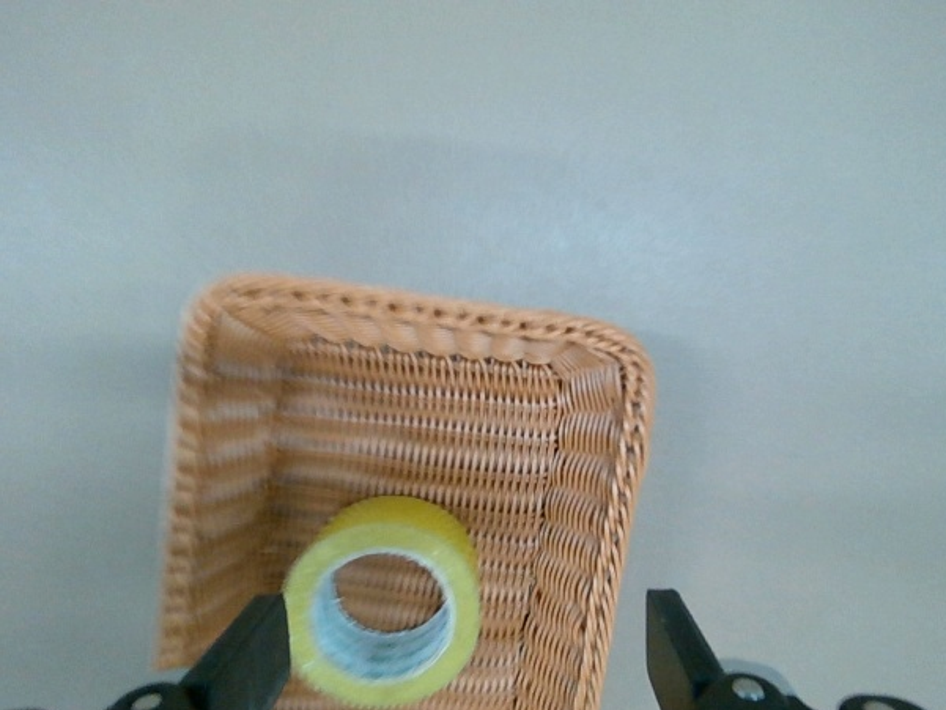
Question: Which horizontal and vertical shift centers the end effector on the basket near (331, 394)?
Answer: 9.2 centimeters to the left, 2.8 centimeters up

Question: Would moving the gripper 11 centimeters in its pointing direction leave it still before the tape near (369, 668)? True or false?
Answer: true

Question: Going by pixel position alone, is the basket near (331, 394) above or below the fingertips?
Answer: above

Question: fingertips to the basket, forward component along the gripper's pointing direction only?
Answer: about 20.5 centimeters

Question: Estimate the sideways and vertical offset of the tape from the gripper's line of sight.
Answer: 6.7 centimeters to the left, 12.7 centimeters down

